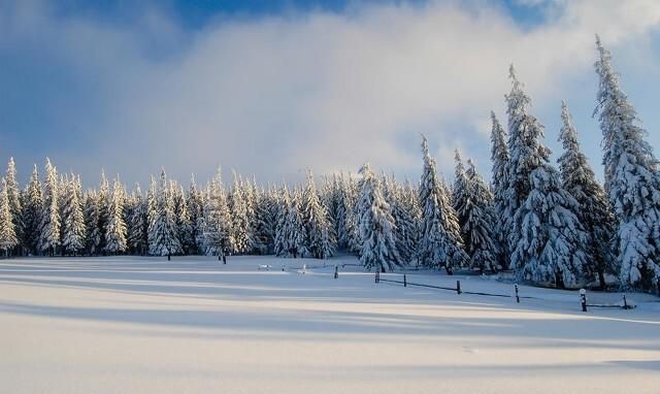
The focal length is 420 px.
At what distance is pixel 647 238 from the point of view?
27172 millimetres

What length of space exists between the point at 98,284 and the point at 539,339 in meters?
27.3

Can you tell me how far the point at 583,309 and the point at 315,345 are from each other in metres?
15.1

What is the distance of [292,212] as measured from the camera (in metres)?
76.5

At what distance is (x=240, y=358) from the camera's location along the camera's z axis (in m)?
9.18

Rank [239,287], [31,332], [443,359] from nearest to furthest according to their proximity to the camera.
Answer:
[443,359], [31,332], [239,287]

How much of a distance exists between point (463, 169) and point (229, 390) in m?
44.6

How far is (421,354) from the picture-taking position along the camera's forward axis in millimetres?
9555

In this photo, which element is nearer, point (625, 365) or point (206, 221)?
point (625, 365)

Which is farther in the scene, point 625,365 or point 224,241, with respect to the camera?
point 224,241

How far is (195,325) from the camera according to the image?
13.2 meters

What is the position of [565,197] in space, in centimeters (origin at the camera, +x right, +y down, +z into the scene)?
(1834, 4, 3306)

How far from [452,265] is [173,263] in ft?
125

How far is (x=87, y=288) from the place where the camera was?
25438mm

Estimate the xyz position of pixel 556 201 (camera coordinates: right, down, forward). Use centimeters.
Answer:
(1748, 36, 3281)

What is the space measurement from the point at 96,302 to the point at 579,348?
18.3 metres

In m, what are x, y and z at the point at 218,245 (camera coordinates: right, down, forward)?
(-18.71, 8.19, 71.06)

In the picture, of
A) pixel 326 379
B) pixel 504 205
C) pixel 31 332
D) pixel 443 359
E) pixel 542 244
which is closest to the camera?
pixel 326 379

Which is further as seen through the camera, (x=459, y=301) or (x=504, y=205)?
(x=504, y=205)

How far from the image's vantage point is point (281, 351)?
32.3ft

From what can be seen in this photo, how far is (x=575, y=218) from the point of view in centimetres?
3256

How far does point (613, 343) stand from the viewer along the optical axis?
11305mm

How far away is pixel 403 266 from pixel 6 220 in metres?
66.6
